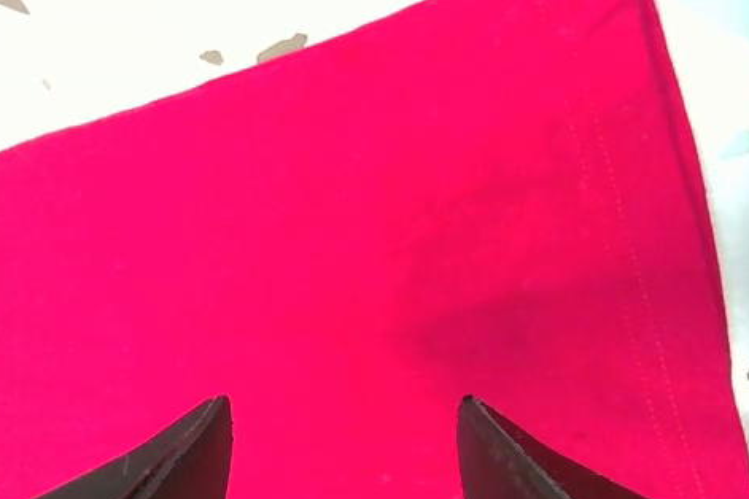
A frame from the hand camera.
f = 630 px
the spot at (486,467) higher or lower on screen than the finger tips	lower
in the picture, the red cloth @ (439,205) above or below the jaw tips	above
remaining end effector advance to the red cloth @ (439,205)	72 mm
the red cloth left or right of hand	right
